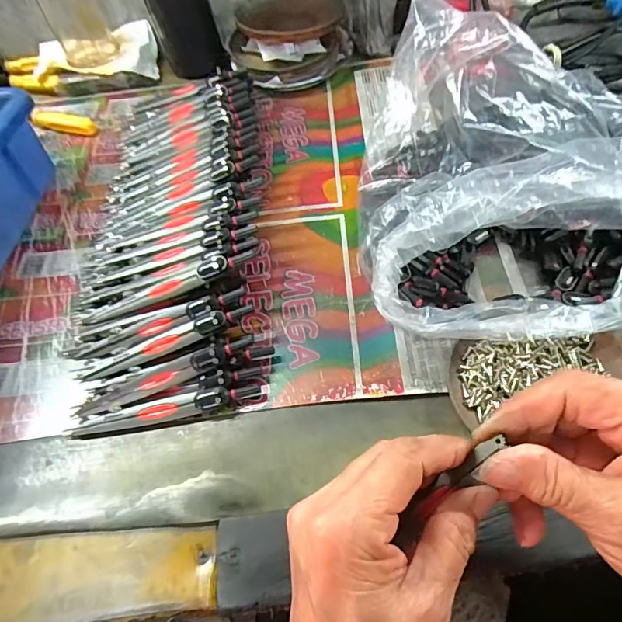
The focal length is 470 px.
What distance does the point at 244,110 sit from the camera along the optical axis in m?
0.463

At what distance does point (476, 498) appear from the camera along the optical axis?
0.179 meters

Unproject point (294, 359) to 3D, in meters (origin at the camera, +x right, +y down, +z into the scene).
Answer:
(-0.011, 0.036, 0.335)

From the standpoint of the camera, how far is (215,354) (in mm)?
316

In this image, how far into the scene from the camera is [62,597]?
255 mm

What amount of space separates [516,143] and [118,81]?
1.472 feet

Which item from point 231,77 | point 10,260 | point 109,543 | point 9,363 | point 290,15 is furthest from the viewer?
point 290,15

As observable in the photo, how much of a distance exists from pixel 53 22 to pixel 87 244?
0.962ft

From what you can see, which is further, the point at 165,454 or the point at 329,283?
the point at 329,283

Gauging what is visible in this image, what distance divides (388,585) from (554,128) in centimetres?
35.9

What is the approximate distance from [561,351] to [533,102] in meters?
0.203

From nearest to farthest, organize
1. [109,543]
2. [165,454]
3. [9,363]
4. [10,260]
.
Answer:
[109,543] < [165,454] < [9,363] < [10,260]

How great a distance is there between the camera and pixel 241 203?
0.383m

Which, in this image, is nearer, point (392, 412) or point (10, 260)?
point (392, 412)

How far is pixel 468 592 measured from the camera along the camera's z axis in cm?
76.1

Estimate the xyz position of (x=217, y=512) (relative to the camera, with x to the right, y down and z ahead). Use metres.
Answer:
(-0.054, 0.120, 0.268)

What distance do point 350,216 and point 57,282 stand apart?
24.9 cm

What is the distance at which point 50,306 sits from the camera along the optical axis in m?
0.399

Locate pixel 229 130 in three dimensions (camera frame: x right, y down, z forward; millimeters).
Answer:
(-68, -151, 436)

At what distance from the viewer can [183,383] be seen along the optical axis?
1.056 ft

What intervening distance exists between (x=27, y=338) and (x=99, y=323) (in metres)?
0.065

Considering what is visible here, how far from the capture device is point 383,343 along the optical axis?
0.331 metres

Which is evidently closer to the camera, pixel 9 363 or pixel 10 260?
pixel 9 363
